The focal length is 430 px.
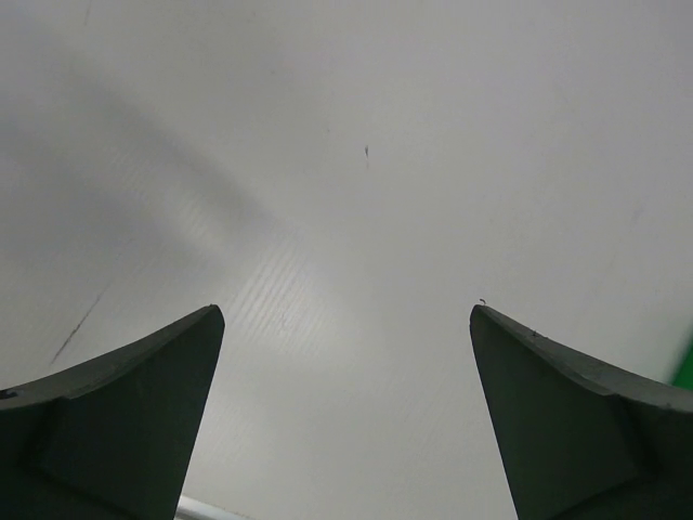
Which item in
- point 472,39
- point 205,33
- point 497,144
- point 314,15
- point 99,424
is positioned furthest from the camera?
point 497,144

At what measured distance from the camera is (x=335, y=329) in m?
0.321

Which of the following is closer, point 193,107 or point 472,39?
point 193,107

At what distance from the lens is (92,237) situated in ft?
0.821

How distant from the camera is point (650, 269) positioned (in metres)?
0.479

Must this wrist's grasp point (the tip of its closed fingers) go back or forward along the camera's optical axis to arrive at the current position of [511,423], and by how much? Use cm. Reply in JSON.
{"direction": "back", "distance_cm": 3.8}

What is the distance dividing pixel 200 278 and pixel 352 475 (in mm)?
205

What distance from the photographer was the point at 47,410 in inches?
2.61

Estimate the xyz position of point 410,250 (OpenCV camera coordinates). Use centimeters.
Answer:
(6.1, -1.5, 33.8)

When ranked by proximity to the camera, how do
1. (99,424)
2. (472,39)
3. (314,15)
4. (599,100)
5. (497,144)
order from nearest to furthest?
(99,424) < (314,15) < (472,39) < (497,144) < (599,100)

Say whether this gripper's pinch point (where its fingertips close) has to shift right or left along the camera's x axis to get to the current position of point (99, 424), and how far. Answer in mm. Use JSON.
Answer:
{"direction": "left", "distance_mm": 42}

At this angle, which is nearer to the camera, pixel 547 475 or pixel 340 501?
pixel 547 475

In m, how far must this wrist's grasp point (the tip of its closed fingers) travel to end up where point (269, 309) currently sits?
0.155

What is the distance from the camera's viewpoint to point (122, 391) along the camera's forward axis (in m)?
0.087

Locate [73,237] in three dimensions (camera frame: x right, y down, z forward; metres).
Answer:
(-0.151, -0.018, 0.247)

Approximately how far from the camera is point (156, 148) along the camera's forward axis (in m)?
0.256

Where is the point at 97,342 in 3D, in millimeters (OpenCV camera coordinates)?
(-144, 45, 260)

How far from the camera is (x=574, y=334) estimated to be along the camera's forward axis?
17.17 inches

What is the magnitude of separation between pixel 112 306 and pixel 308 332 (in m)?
0.129

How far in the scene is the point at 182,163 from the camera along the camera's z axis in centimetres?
26.3

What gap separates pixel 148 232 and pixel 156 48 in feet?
0.358

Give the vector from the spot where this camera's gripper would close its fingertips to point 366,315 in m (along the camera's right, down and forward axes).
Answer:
(0.027, 0.019, 0.180)

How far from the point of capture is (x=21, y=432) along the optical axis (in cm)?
6.1

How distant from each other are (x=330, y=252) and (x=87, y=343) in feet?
0.545

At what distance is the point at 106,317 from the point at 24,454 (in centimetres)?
21.9

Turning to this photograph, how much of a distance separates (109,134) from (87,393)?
0.706 feet

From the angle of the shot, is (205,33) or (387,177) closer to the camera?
(205,33)
